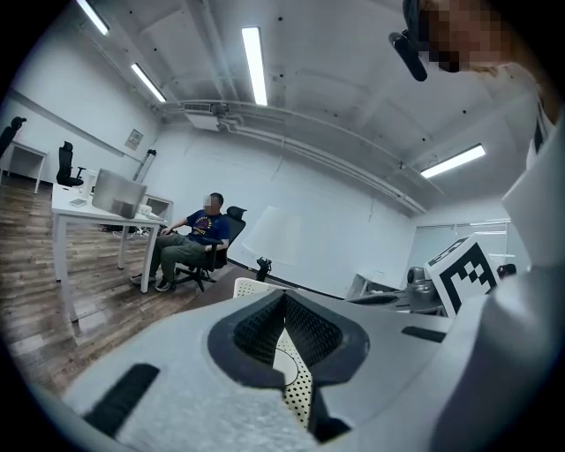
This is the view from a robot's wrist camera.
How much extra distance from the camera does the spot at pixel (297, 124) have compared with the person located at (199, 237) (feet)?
Around 3.9 ft
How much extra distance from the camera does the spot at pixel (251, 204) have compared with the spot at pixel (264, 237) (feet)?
Around 7.8 ft
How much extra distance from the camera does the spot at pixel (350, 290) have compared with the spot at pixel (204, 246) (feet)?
Around 4.6 ft
